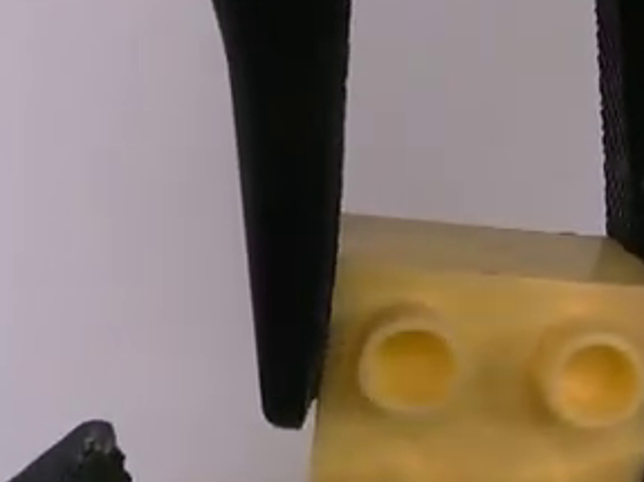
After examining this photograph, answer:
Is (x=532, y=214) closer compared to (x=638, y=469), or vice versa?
(x=638, y=469)

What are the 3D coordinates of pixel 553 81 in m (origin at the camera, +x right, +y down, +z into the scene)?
(0.095, -0.066, 0.353)

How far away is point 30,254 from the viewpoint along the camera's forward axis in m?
0.332

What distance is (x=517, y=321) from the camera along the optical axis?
0.078 metres

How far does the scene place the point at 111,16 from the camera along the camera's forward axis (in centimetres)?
36.3

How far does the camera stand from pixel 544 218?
33.4cm

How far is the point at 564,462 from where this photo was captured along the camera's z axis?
81mm

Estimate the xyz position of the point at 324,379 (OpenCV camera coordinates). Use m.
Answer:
(0.000, 0.012, 0.080)

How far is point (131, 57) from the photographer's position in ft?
1.172

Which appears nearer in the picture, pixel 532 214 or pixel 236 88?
pixel 236 88

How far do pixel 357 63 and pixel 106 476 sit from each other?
28.3cm

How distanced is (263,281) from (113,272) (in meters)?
0.266

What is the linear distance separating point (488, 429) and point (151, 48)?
307 mm

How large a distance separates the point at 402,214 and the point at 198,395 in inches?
3.94

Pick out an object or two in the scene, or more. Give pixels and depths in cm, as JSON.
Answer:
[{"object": "yellow block", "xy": [490, 442], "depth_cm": 8.0}]

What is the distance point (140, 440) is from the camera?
0.311 m

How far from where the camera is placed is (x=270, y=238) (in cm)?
7.2
